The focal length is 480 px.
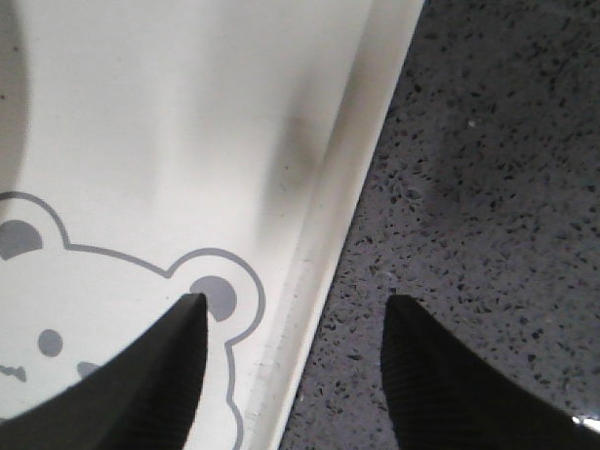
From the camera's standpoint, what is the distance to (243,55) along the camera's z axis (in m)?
0.156

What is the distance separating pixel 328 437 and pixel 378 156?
10.5cm

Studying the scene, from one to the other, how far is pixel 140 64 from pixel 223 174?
0.045 metres

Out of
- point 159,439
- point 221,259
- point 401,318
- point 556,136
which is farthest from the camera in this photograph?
point 221,259

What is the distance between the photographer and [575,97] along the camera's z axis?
14.5 centimetres

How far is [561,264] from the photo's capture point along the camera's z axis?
0.161 metres

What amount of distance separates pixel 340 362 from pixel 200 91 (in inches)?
4.19

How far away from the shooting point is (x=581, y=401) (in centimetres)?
17.2

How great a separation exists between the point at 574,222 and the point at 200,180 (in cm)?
12.4

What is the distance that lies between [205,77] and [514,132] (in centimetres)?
10.0

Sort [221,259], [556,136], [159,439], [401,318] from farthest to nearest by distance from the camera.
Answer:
[221,259]
[556,136]
[401,318]
[159,439]

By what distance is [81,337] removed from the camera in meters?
0.183

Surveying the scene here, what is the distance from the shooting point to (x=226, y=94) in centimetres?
15.9

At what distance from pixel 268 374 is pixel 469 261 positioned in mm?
82

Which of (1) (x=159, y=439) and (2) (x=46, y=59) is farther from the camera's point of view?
(2) (x=46, y=59)

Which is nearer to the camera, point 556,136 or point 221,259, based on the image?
point 556,136

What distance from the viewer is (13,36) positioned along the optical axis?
0.511 feet

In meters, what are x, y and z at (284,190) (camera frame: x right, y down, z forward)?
(-0.005, -0.012, 0.166)

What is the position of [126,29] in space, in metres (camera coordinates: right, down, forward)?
(-0.057, -0.064, 0.156)

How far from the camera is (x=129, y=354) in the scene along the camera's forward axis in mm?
87

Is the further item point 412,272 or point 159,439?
point 412,272

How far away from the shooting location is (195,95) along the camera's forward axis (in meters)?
0.160

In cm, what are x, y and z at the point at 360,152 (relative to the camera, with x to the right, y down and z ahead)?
(2.0, -2.4, 15.6)
